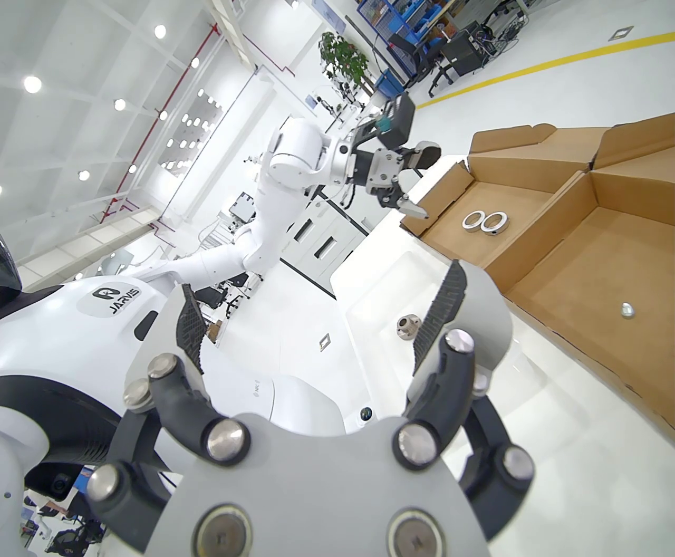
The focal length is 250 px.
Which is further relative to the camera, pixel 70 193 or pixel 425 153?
pixel 70 193

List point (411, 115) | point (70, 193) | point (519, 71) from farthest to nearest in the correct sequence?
point (70, 193) > point (519, 71) > point (411, 115)

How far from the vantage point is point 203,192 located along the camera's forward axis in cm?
574.9

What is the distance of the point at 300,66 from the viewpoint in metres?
5.02

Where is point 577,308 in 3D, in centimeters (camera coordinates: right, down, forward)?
(32.8, 5.0, 30.6)

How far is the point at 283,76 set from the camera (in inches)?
202.19

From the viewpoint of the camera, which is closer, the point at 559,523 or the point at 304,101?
the point at 559,523

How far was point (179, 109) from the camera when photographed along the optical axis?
5.14 m

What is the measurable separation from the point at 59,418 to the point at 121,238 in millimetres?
6624

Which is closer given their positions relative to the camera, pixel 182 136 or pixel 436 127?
pixel 436 127

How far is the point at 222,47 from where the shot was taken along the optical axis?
197.81 inches

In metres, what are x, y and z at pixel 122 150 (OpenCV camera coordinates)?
(-4.067, -2.401, 4.926)

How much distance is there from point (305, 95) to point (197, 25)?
2.28 meters

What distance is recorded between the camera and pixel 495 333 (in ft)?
0.25

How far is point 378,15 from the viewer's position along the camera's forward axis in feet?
11.96

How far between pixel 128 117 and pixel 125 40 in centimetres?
138.6

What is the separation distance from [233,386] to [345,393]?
125.1cm

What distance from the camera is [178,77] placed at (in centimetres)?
492.1

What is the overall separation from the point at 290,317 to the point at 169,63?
206.97 inches

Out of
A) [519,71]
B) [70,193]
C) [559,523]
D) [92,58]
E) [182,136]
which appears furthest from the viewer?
[182,136]

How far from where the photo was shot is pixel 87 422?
0.29 m

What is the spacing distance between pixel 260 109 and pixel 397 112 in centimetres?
616.9

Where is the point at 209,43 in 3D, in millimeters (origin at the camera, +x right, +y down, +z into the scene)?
(-2339, -4576, 4856)
